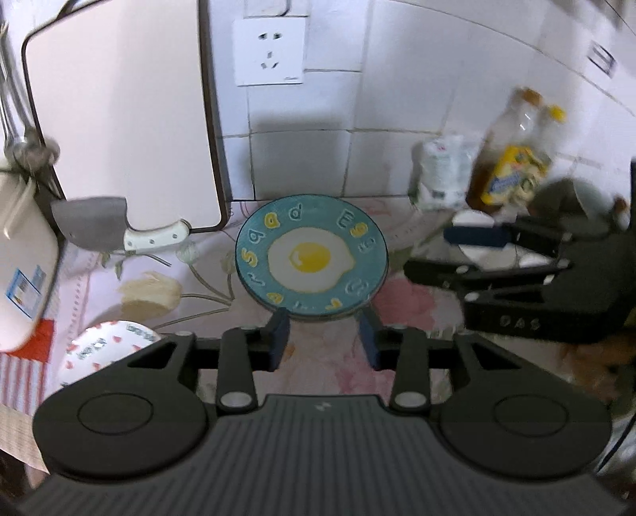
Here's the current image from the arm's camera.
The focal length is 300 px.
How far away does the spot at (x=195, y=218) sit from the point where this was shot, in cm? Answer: 42.0 centimetres
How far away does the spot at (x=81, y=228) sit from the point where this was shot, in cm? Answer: 36.7 centimetres
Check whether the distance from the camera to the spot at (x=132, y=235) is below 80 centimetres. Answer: yes
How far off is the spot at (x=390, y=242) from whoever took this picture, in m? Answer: 0.457 metres
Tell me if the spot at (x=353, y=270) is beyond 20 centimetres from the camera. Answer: yes
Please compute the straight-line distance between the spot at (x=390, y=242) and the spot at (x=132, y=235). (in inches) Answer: 15.9 inches
